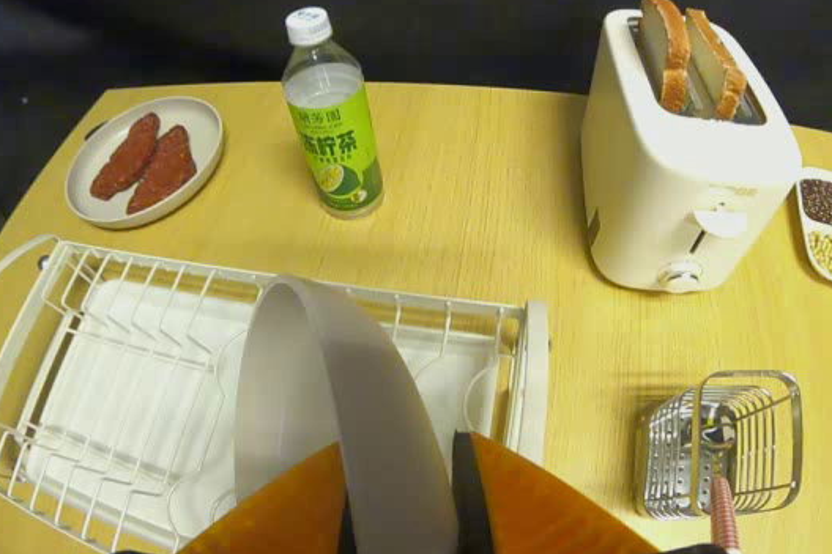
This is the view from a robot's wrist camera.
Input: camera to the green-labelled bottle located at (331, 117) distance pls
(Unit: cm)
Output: about 35.5 cm
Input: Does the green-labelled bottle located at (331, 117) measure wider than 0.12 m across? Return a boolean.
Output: false
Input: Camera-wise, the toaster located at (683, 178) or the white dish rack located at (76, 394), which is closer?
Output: the toaster
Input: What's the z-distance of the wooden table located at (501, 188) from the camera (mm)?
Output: about 477 mm
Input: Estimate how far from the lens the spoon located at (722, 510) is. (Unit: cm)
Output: about 18.7 cm
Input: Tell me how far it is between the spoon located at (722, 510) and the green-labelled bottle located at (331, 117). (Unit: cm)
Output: about 37.0 cm
